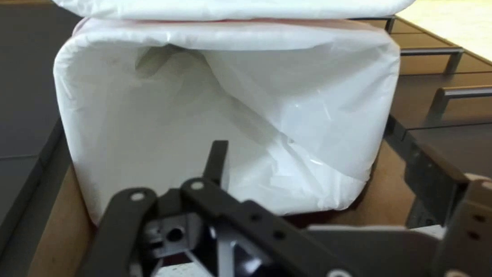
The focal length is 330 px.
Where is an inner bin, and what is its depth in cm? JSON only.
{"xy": [151, 106], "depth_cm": 53.3}
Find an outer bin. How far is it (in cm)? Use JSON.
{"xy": [232, 4], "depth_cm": 30.5}
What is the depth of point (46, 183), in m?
0.317
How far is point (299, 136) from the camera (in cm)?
49.1
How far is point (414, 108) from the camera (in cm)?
46.6
